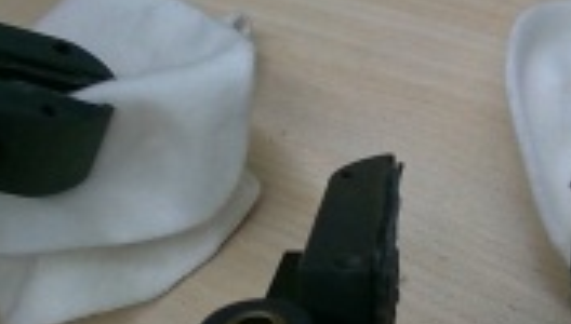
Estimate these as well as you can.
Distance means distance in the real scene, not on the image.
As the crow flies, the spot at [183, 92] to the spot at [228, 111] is 1 cm.
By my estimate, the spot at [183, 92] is 15 cm from the camera.
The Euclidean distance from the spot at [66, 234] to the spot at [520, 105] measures 10 cm.
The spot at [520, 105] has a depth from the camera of 14 cm.
